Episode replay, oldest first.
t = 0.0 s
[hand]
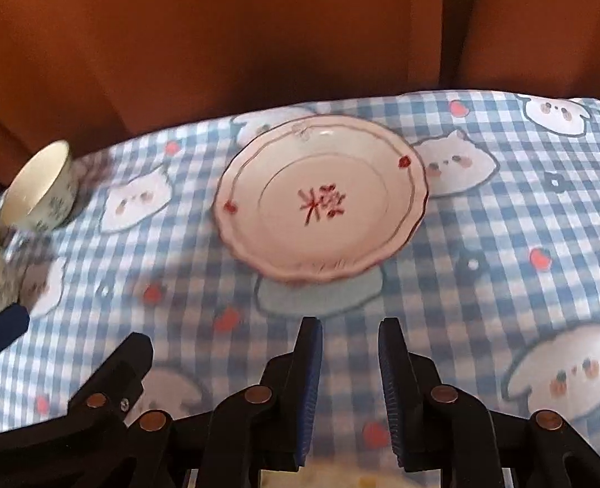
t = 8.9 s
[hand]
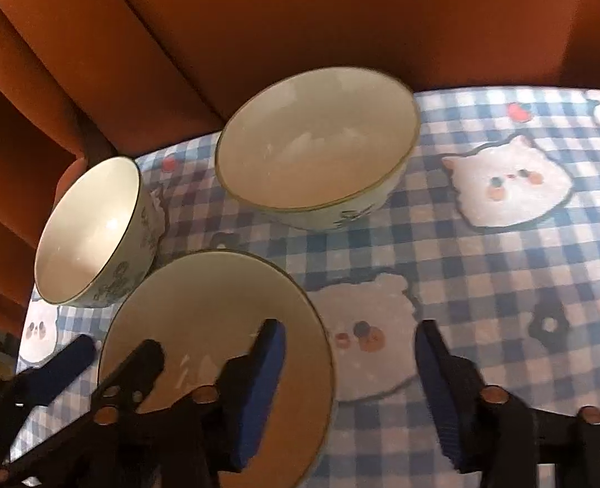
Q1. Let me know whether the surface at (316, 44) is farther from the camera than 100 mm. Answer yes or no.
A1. Yes

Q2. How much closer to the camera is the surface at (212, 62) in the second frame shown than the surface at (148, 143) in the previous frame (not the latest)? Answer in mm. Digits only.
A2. 139

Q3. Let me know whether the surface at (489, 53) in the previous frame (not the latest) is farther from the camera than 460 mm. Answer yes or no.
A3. No

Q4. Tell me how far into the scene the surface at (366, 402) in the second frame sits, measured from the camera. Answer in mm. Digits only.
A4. 176

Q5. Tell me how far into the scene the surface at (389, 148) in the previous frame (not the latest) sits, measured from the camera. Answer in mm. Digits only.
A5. 290

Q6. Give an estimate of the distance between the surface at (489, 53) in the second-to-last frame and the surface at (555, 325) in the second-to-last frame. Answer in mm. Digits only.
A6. 300

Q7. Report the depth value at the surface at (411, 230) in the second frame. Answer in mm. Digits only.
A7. 219

